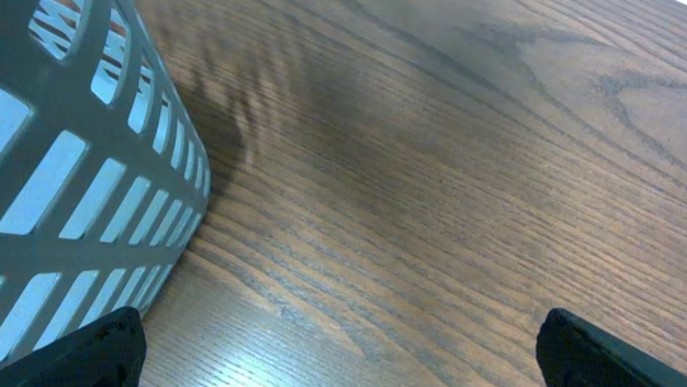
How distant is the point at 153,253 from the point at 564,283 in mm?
257

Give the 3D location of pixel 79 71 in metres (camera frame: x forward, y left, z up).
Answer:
(0.087, 0.057, 0.026)

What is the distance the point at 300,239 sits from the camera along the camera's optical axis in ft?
0.921

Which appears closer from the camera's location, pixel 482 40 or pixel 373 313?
pixel 373 313

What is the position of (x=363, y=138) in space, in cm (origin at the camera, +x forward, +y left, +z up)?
(29.7, -1.4, 4.0)

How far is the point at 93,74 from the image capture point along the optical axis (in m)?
0.094

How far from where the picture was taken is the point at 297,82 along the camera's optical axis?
0.304 metres

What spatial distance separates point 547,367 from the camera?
0.094 m

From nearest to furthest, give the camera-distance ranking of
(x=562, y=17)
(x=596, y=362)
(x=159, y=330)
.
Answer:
(x=596, y=362) < (x=159, y=330) < (x=562, y=17)

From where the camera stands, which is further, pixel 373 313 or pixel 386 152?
pixel 386 152

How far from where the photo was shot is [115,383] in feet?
0.290

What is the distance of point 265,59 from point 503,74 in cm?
18.0

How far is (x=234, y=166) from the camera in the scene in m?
0.289

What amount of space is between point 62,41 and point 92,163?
0.106ft

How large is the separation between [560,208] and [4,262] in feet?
1.001

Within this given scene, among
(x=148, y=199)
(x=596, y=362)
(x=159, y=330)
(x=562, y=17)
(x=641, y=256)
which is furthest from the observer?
(x=562, y=17)

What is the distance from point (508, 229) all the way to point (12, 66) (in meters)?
0.281

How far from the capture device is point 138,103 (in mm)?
122

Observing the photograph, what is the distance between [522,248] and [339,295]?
13.0 cm

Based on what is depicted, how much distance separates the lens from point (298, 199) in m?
0.286

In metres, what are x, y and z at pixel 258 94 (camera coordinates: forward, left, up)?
(0.301, 0.062, 0.072)

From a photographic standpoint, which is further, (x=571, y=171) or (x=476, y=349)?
(x=571, y=171)

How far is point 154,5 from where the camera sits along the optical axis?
313 millimetres
